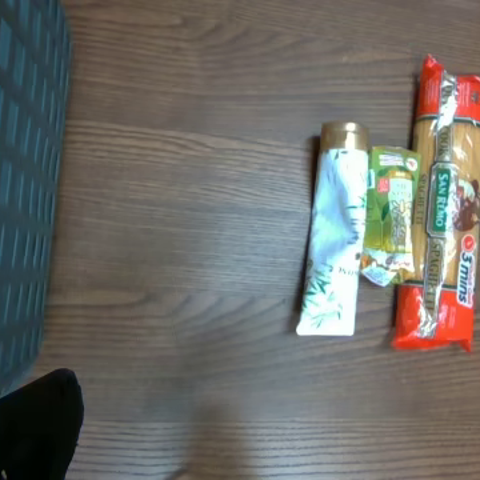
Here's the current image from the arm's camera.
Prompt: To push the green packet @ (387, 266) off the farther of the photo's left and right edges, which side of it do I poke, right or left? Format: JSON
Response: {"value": "right"}

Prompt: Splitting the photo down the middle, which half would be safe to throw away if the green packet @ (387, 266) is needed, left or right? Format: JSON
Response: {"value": "left"}

